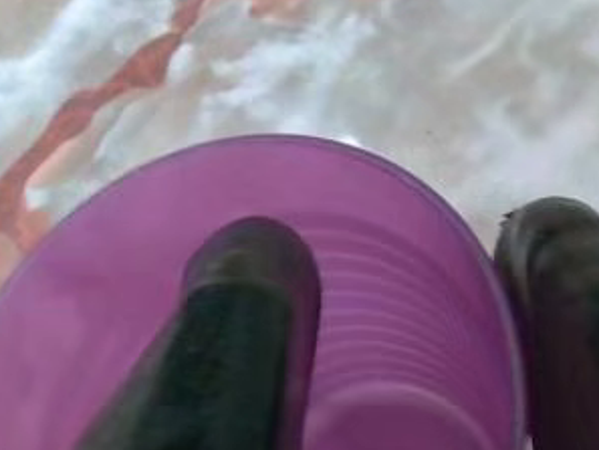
(1) Say the depth of the surface at (444, 414).
Solution: 141 mm
(2) Let me know the depth of the surface at (79, 73).
Solution: 259 mm
(3) Depth ordering question: the surface at (368, 186) in front of the surface at (559, 23) relative to the camera?
Solution: yes
